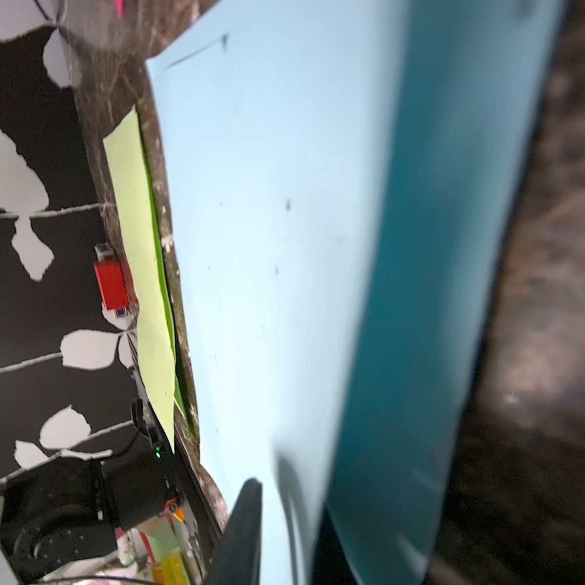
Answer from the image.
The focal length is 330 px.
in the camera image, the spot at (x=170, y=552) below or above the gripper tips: below
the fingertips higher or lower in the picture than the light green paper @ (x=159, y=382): lower
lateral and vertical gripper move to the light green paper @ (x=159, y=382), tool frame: left 0.098 m / down 0.090 m
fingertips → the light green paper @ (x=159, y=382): 0.200 m
